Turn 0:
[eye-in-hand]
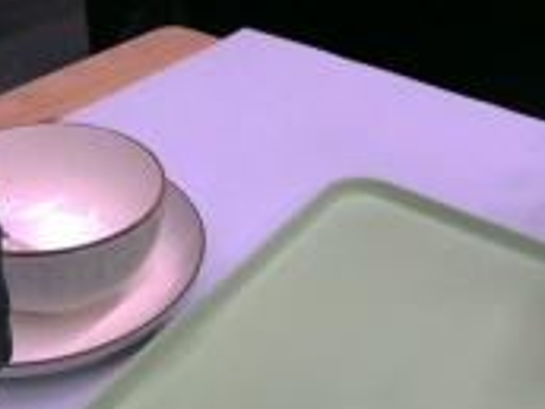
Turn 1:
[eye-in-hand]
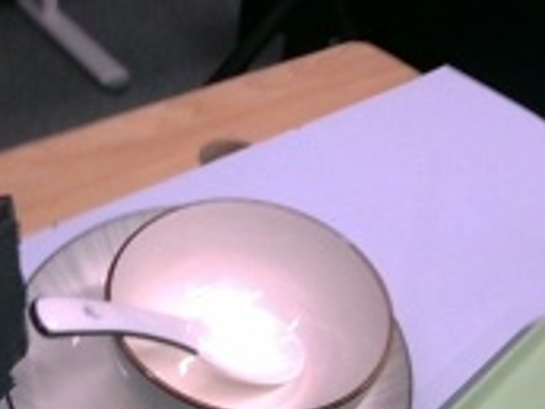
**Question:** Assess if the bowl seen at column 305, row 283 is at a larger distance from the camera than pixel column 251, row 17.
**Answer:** no

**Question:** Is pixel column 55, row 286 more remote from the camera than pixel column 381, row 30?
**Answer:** no

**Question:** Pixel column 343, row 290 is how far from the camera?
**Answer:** 0.303 m

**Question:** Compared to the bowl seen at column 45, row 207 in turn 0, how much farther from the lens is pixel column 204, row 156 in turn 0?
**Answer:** 0.138 m

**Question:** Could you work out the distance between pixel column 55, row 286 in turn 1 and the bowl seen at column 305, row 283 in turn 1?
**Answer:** 0.119 m

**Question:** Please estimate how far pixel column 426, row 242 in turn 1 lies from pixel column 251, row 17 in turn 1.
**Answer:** 1.308 m

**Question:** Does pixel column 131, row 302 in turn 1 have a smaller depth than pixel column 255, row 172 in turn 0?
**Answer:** yes

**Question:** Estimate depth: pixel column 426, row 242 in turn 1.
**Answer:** 0.435 m

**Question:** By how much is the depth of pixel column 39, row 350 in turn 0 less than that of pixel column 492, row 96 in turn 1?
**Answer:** 0.278 m

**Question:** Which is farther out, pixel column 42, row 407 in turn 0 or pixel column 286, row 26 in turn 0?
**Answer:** pixel column 286, row 26 in turn 0

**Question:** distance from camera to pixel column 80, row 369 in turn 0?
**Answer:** 0.337 m

